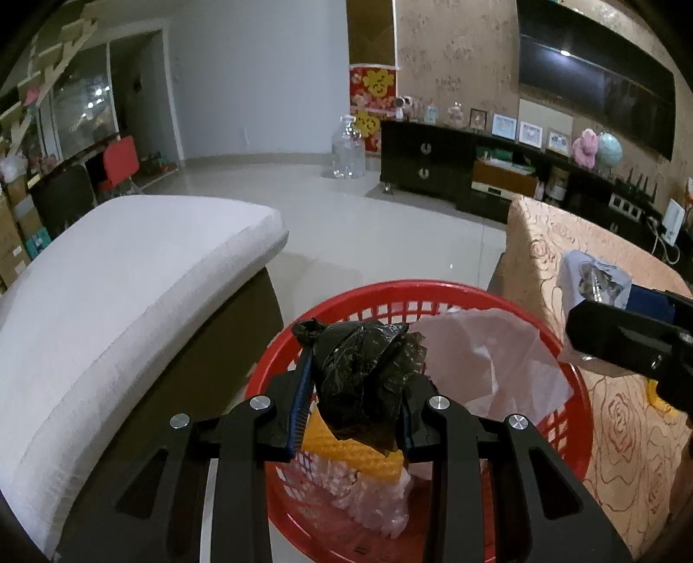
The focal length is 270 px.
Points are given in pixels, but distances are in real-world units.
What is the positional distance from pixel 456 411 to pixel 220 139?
120.99 inches

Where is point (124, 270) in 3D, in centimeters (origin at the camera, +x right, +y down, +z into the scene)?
(-32.4, -2.7, 29.2)

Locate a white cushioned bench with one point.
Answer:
(108,277)

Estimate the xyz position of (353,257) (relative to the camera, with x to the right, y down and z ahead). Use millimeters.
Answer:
(24, -121, 1028)

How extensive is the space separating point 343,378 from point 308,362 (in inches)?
0.66

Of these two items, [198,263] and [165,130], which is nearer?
[198,263]

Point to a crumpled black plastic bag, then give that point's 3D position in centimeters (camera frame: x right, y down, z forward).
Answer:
[364,368], at (0.6, 2.9, 9.3)

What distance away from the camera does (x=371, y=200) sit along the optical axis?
1417mm

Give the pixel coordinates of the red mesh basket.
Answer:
[576,416]

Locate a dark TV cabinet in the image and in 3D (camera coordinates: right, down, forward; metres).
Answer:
(455, 169), at (0.557, -0.611, 1.203)

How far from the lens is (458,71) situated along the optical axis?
113.2 cm

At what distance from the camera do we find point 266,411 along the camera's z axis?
0.07 m

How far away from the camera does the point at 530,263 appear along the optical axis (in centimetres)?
34.5

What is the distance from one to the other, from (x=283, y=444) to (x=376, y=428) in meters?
0.04

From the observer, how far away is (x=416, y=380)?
8.9 centimetres

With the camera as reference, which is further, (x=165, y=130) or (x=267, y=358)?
(x=165, y=130)

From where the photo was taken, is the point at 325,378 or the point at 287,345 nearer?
the point at 325,378

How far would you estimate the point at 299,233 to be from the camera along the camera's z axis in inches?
46.65

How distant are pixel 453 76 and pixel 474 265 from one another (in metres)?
1.25

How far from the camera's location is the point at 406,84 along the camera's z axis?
52.53 inches

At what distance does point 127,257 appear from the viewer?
31.4 centimetres
